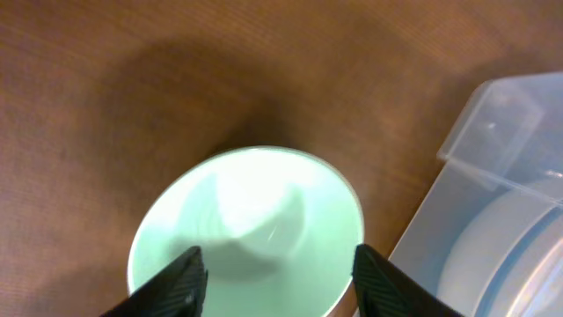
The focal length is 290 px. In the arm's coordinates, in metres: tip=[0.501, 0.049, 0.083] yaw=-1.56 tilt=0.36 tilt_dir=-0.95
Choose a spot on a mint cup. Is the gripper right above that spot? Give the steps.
Mint cup: pixel (262, 205)
Going straight down, the gripper lands at: (239, 180)
Offset right in the picture ≈ 0.015 m
Offset up in the picture ≈ -0.019 m
Picture right, in the arm's axes = (cos(yaw), sin(yaw)) = (cos(-1.56), sin(-1.56)) = (0.011, -1.000)
Picture up, in the arm's axes = (-sin(yaw), cos(yaw)) = (1.000, 0.011)
Move = offset right × picture right + offset up × picture up = 0.015 × (0.011, -1.000) + (-0.019) × (1.000, 0.011) = (-0.019, -0.015) m
Target = tip + move = (0.501, 0.049) + (-0.019, -0.015) = (0.482, 0.034) m
Distance to move = √((-0.019)² + (-0.015)²) = 0.024 m
Lined up (within 0.02 m)? 0.024 ≥ 0.02, so no
